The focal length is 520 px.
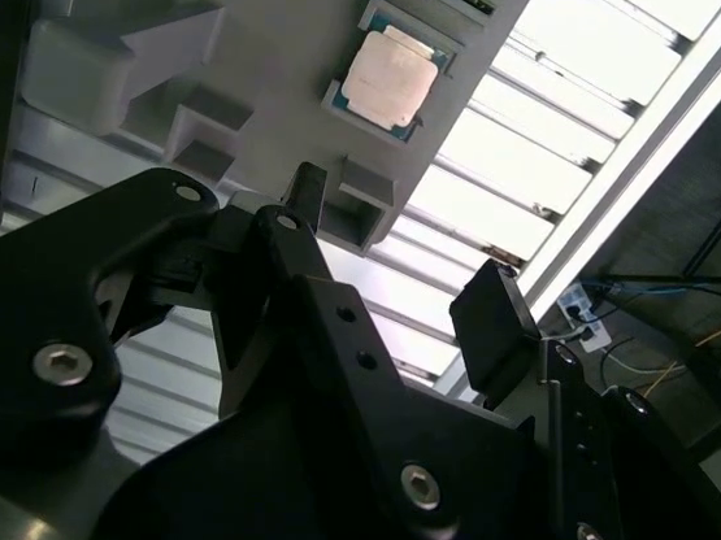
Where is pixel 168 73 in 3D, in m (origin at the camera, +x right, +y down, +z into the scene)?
(-0.088, -0.091, 0.234)

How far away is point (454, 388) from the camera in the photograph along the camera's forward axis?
420 millimetres

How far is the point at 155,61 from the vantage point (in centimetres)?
20.8

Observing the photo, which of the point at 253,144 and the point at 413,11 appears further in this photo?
the point at 253,144

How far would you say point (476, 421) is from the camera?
8.9cm

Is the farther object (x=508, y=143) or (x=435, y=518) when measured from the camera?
(x=508, y=143)

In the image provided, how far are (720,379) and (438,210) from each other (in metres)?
1.381

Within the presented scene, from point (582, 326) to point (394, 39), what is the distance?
123.5cm

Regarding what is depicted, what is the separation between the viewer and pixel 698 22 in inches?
10.83

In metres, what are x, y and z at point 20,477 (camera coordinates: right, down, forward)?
(-0.036, 0.022, 0.055)

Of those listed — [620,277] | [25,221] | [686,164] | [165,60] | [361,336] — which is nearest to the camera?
[361,336]

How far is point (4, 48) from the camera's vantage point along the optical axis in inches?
10.94

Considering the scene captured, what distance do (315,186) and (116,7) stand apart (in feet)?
0.727

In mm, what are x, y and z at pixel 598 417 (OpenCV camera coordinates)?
(45, 28, 97)

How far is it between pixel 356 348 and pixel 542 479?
3.4cm

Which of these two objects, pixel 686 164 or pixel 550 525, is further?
pixel 686 164

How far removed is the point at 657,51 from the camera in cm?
28.4

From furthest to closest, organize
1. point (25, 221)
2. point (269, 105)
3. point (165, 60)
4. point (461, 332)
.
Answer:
point (25, 221) → point (269, 105) → point (165, 60) → point (461, 332)

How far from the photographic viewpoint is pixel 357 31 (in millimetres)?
278

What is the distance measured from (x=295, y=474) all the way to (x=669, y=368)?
5.503ft

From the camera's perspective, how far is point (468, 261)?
358 millimetres

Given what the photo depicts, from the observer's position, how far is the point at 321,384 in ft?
0.246
